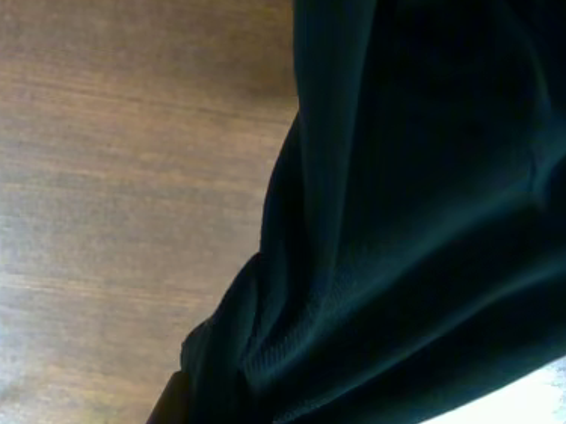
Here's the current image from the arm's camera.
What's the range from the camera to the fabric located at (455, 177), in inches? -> About 9.5 in.
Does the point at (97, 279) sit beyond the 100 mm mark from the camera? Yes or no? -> Yes
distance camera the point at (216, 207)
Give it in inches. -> The point at (216, 207) sits about 10.0 in away.
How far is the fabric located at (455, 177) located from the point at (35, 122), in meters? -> It comes to 0.203 m.
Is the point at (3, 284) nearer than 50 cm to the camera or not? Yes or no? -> Yes
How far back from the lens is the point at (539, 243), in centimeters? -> Estimated at 26.4 cm.
